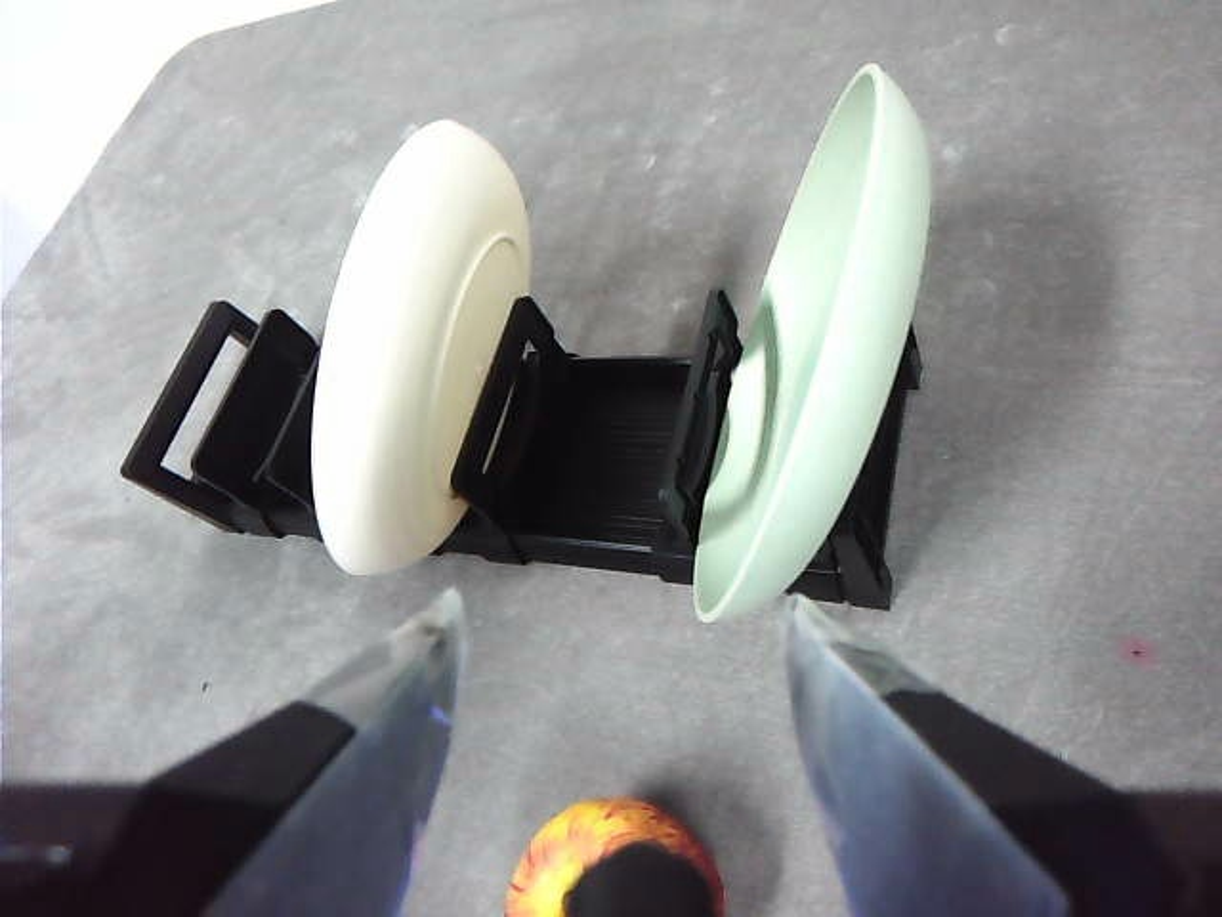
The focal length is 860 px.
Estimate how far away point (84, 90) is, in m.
0.914
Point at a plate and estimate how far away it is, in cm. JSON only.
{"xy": [812, 381], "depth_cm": 22.2}
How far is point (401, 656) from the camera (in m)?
0.106
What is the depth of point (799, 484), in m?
0.230
